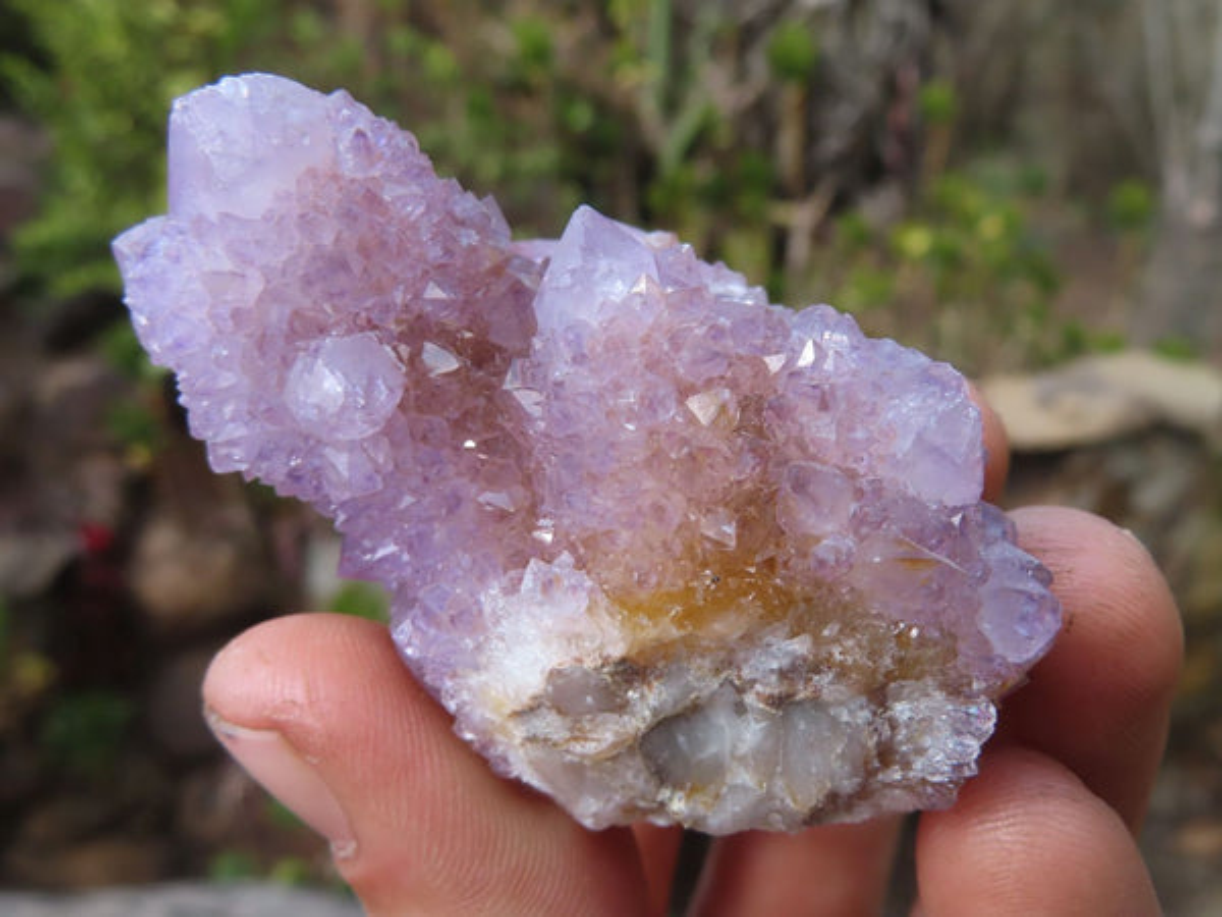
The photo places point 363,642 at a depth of 11.9 cm.
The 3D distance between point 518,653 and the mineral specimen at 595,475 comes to 1.3 cm.
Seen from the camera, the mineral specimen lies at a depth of 11.0 cm.
